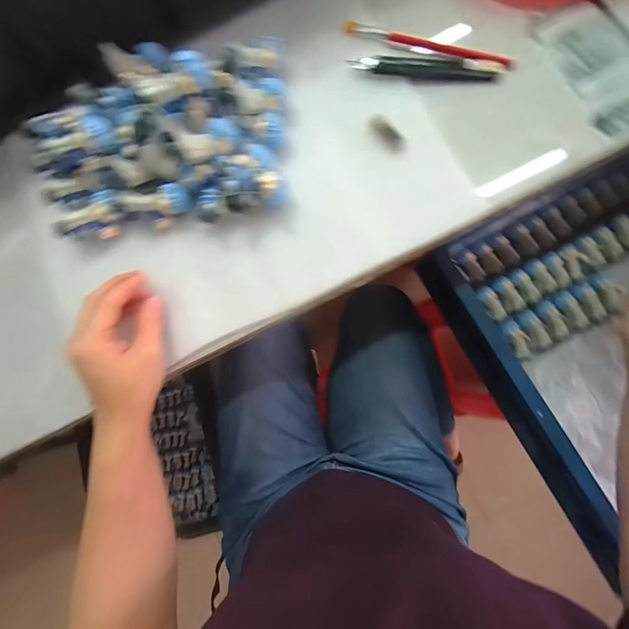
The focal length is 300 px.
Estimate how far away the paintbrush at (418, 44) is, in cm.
29.7
